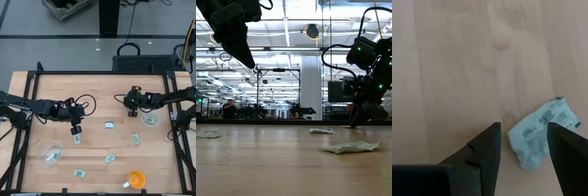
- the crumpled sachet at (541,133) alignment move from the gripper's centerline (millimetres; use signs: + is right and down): [15, 14]
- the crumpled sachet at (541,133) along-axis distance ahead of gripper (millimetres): 17
